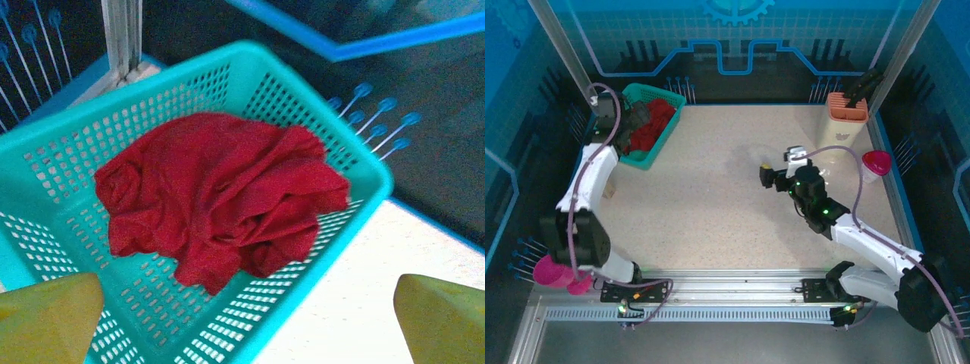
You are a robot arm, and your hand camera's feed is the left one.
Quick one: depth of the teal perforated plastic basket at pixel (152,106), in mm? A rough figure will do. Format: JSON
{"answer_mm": 322}
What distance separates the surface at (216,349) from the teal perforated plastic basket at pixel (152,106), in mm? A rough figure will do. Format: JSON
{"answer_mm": 247}
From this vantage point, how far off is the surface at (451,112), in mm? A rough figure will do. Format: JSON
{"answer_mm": 350}
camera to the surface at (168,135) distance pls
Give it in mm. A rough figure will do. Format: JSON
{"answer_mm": 324}
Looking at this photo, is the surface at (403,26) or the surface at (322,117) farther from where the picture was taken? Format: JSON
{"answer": "surface at (322,117)"}
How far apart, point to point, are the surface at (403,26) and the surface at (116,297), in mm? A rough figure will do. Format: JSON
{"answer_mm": 406}
